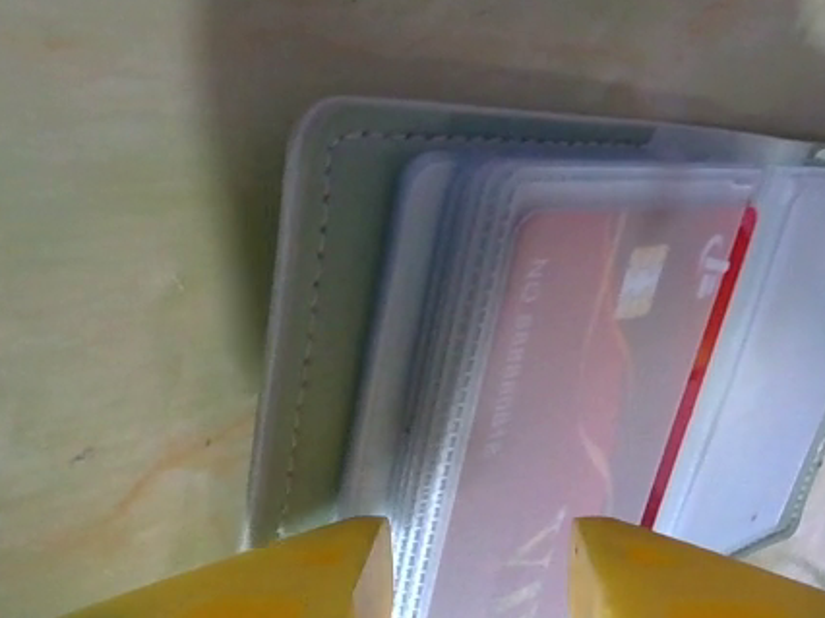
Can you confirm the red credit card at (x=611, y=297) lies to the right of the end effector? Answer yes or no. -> yes
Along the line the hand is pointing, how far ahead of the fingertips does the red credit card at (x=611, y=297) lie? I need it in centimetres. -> 1.9
